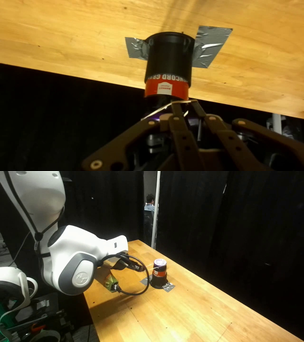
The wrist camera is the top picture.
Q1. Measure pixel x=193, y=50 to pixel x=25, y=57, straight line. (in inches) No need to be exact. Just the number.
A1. 16

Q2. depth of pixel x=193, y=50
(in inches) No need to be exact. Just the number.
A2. 12

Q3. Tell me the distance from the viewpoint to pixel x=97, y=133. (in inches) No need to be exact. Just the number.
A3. 27

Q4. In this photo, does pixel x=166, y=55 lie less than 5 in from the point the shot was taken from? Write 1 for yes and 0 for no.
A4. 0

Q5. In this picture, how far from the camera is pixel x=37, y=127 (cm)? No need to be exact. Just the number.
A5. 66

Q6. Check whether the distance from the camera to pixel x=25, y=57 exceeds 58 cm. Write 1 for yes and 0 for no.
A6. 0

